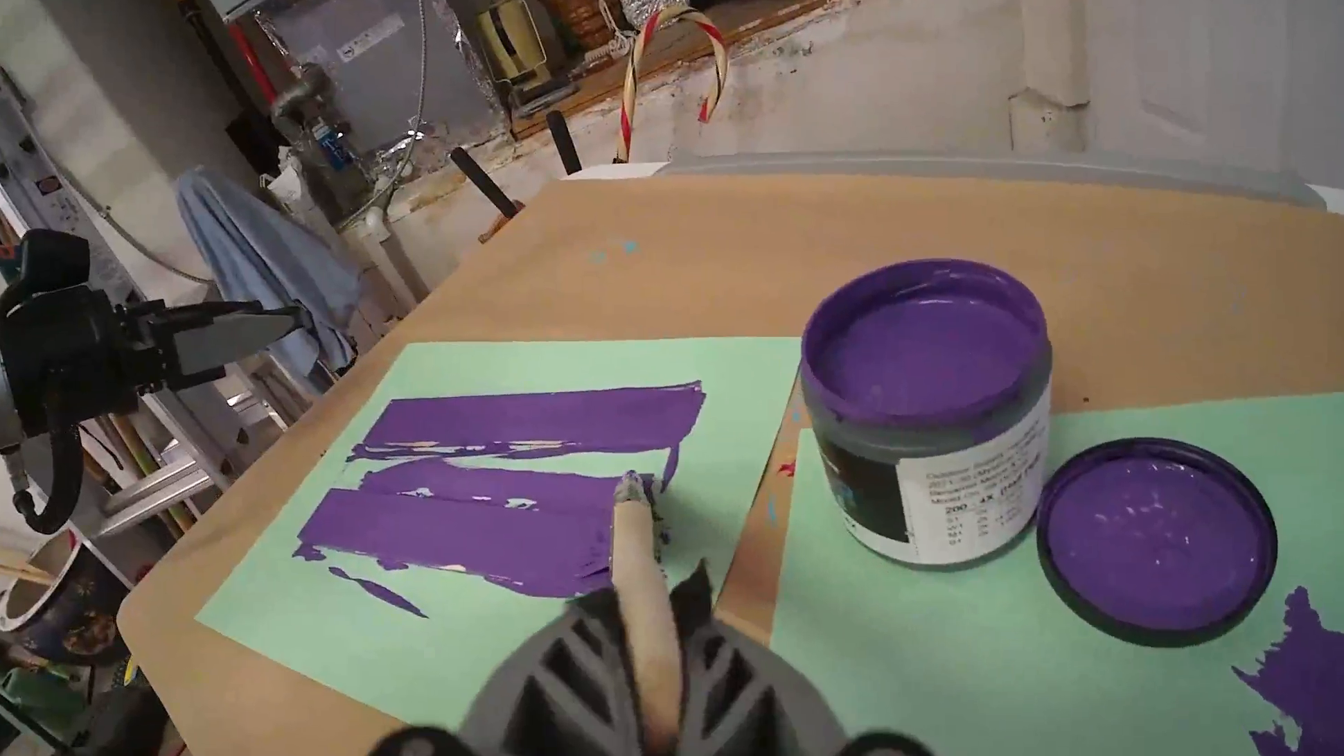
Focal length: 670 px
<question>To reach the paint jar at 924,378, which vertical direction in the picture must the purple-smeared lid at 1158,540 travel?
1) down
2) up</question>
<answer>2</answer>
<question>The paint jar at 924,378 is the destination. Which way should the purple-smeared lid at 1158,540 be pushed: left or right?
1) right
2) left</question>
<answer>2</answer>
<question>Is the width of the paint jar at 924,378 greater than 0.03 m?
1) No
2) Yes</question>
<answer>2</answer>
